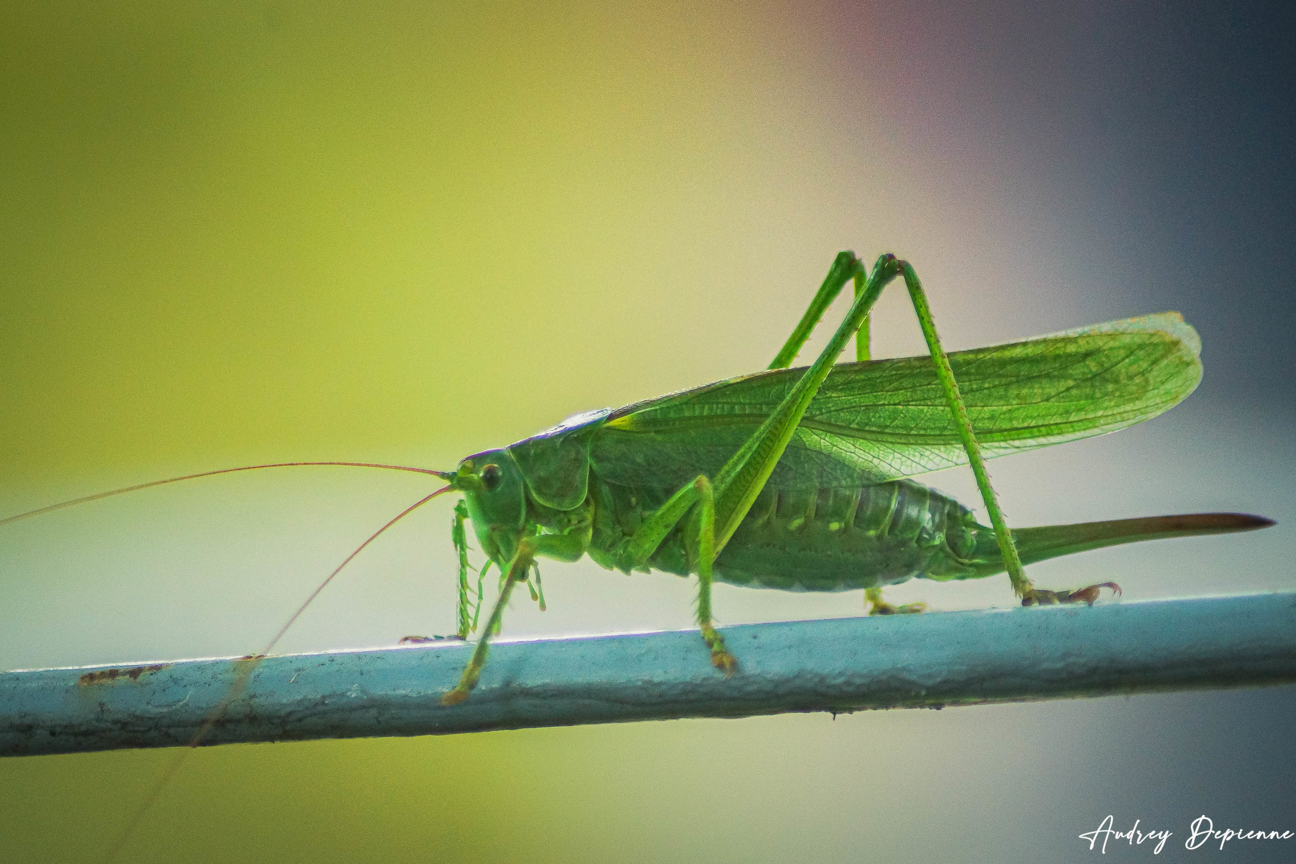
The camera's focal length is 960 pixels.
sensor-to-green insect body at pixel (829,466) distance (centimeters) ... 5.9
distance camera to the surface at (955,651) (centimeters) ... 3.6
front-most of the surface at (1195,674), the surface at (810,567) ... surface at (1195,674)
